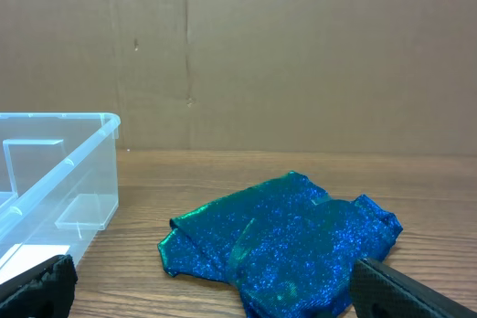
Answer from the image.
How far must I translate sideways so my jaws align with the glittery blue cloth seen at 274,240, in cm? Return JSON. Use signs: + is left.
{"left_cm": -7.0}
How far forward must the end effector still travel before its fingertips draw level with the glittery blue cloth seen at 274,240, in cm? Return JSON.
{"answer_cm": 20.1}
